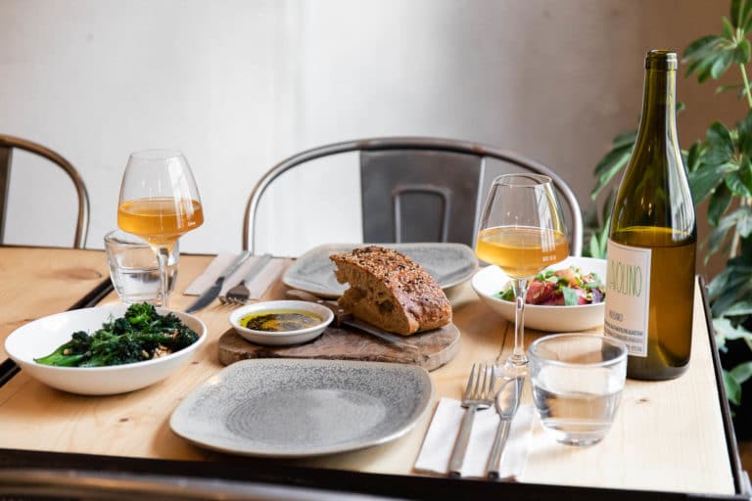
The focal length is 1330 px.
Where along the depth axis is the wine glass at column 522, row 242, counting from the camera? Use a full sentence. The distance from the camera to the wine glass at column 522, row 242 is 1.25 m.
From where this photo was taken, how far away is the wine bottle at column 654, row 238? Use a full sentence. By my estimate, the wine bottle at column 654, row 238 is 1.27 m from the camera.
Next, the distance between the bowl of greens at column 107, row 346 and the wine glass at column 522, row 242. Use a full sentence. The distance separating the bowl of greens at column 107, row 346 and the wine glass at column 522, row 242 is roughly 0.40 m.
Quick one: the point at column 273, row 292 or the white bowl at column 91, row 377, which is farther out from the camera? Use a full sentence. From the camera's viewpoint, the farther of the white bowl at column 91, row 377 and the point at column 273, row 292 is the point at column 273, row 292.
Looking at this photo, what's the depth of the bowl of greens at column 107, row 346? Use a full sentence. The distance from the camera to the bowl of greens at column 107, row 346 is 1.22 m.
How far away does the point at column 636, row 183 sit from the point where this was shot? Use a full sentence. The z-distance from the camera to the point at column 636, row 183 is 1.29 m.
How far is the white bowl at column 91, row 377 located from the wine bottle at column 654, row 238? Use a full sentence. As the crow flies, the white bowl at column 91, row 377 to the wine bottle at column 654, row 238 is 0.54 m.
